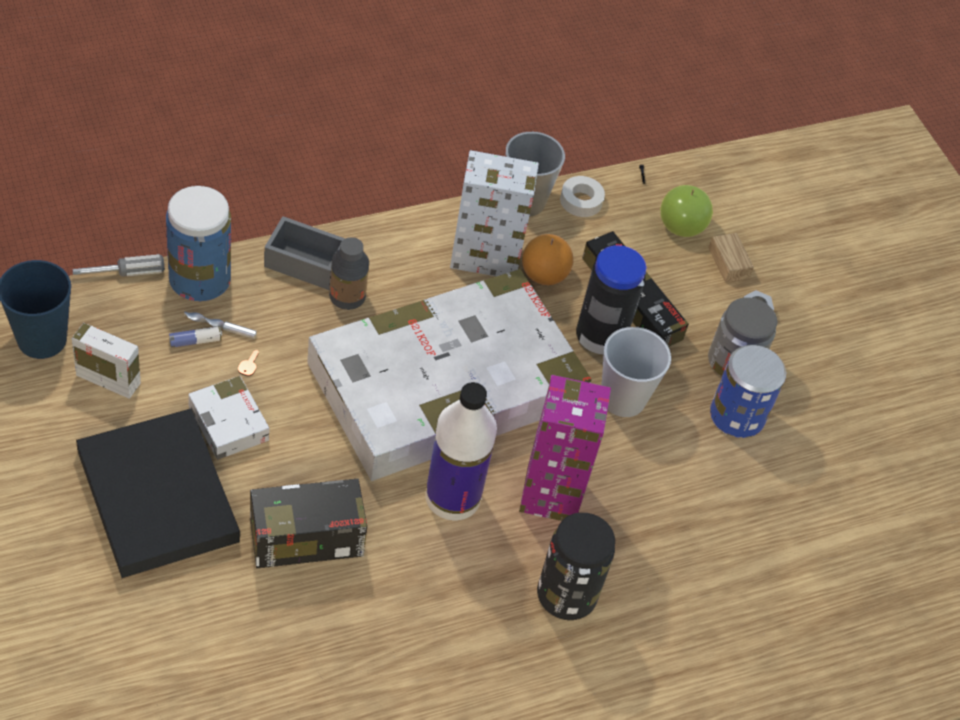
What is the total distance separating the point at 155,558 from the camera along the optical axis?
1.925 meters

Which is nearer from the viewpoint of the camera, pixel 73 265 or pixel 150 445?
pixel 150 445

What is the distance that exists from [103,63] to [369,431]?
5.551 feet

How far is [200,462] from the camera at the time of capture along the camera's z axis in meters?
2.004

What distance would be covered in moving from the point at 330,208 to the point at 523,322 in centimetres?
119.1

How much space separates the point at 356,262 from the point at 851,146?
2.710 ft

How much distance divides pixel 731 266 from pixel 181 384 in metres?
0.765

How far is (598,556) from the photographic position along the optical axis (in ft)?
6.123

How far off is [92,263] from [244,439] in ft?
3.924

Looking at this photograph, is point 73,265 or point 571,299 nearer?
point 571,299

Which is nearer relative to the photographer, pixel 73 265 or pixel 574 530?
pixel 574 530

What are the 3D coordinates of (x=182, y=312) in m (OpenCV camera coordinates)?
(-0.387, -0.062, 2.169)

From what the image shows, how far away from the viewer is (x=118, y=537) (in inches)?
75.98

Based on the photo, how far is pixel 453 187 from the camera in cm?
333.9

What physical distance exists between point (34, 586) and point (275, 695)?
1.010 feet

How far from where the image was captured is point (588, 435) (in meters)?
1.897

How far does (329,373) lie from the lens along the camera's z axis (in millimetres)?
2070

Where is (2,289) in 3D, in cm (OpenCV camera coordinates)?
(-58.4, -8.6, 203.9)

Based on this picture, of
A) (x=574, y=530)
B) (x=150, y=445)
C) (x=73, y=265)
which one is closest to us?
(x=574, y=530)

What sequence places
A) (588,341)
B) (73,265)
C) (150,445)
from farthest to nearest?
(73,265)
(588,341)
(150,445)

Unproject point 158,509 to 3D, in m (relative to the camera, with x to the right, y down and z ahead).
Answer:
(-0.378, 0.176, 1.958)

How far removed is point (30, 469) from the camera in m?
2.002

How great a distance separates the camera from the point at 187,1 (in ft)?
11.706
